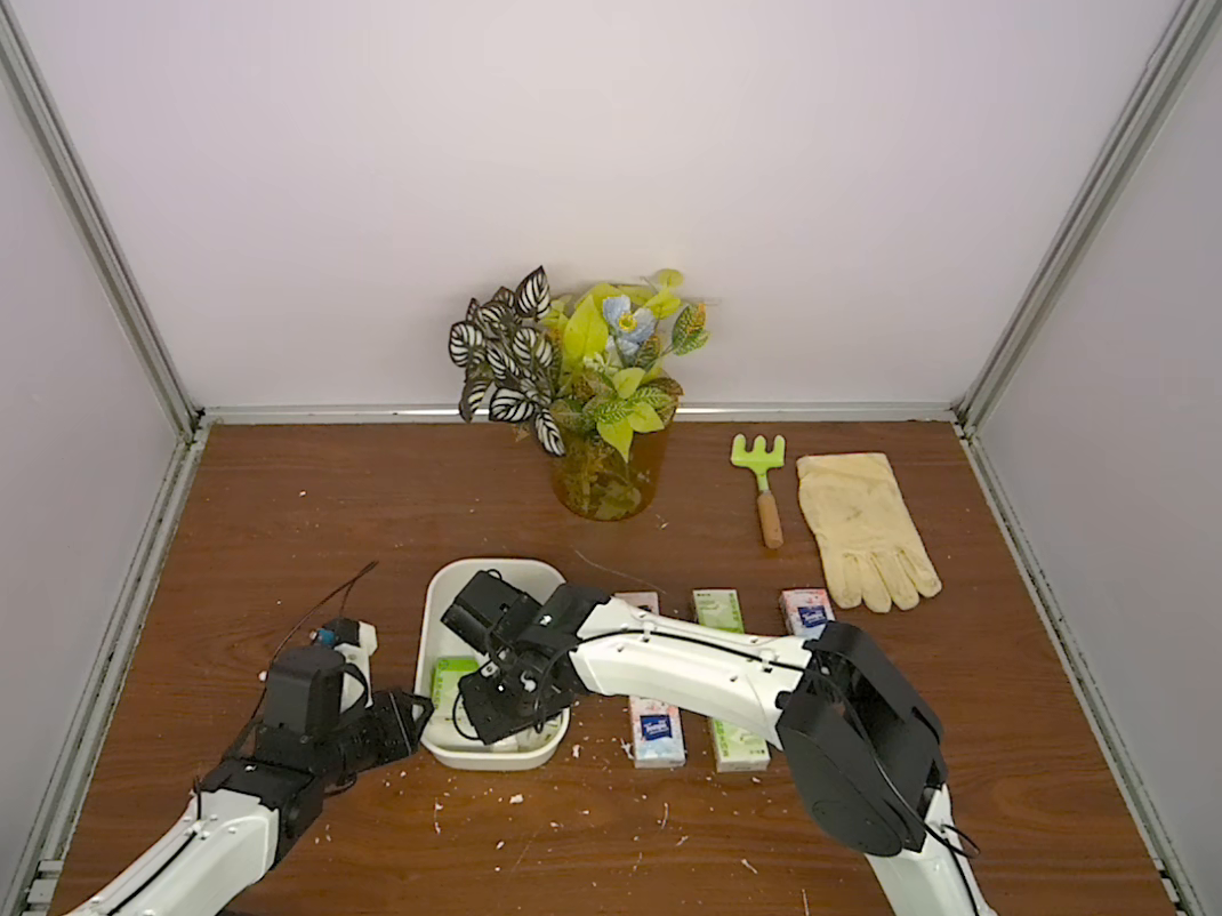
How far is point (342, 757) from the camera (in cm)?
73.6
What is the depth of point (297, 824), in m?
0.64
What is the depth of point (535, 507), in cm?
112.3
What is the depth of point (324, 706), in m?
0.70
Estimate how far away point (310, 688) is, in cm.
67.6
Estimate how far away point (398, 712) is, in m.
0.78
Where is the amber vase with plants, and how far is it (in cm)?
(589, 366), 98.3 cm
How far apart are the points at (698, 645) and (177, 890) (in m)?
0.37
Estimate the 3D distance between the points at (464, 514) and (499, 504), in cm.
5.0
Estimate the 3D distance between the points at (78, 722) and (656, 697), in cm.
75.0
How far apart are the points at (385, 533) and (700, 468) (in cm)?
44.7
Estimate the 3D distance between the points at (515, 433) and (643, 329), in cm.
19.3
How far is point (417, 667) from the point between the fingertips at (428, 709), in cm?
4.7
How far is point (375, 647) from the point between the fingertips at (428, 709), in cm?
10.1
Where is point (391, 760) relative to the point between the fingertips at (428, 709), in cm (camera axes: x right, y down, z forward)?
-2.3, 2.1, -9.9
